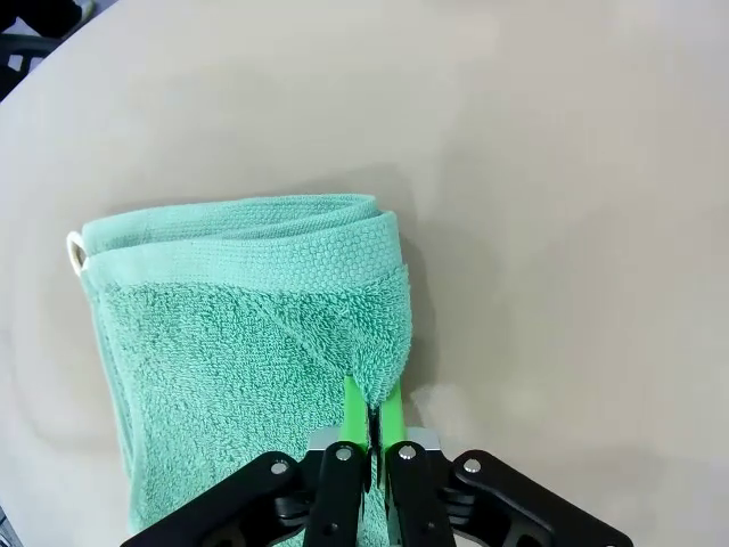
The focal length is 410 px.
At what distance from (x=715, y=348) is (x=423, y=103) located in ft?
0.52

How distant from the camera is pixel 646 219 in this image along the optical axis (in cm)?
13.0

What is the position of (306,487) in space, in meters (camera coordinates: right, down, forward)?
(-0.015, 0.051, 0.092)

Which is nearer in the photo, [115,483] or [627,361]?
[627,361]

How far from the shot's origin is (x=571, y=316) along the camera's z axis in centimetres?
14.5

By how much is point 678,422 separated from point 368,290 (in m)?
0.15

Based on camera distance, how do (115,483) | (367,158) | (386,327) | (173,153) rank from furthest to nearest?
(115,483), (173,153), (367,158), (386,327)

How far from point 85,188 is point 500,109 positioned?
0.747ft

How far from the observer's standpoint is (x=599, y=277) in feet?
0.46

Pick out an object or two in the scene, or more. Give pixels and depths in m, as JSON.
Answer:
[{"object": "towel", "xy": [227, 343], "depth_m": 0.156}]

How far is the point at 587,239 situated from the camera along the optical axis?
138 mm

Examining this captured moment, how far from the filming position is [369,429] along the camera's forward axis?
122 mm

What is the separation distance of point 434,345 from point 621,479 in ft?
0.36

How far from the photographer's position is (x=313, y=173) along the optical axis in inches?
6.43

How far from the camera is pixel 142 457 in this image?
0.17m

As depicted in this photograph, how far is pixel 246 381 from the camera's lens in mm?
158

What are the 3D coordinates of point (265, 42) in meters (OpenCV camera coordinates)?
(-0.045, -0.105, 0.159)

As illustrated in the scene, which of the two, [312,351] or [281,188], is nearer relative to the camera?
[312,351]
